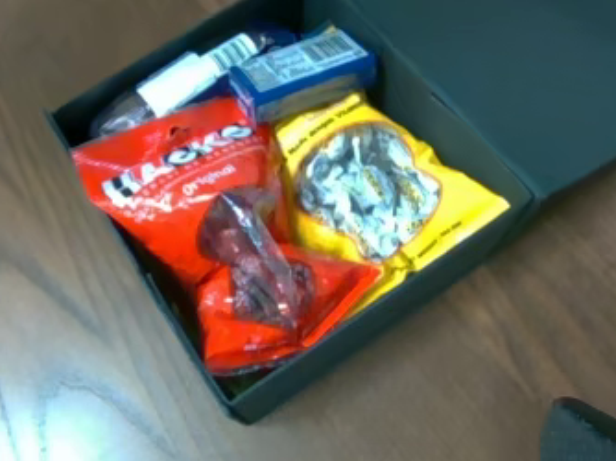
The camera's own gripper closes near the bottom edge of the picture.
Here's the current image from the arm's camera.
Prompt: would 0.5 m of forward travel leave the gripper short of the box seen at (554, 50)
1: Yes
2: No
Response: 2

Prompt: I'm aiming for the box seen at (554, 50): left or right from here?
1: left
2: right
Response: 2

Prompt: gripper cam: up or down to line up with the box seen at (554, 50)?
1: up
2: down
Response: 1

